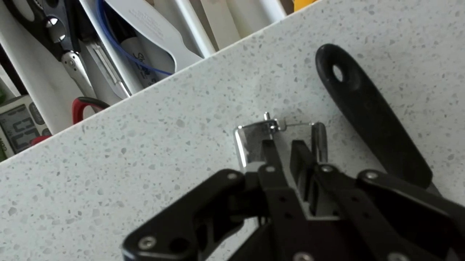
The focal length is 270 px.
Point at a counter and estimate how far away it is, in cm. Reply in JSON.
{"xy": [145, 174], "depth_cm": 17.8}
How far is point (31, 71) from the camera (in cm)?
28.8
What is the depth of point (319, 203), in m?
0.132
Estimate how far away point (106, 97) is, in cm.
31.9
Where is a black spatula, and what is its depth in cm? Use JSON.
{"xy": [370, 115], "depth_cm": 17.4}
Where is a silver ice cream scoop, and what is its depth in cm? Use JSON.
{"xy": [273, 126], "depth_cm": 18.1}
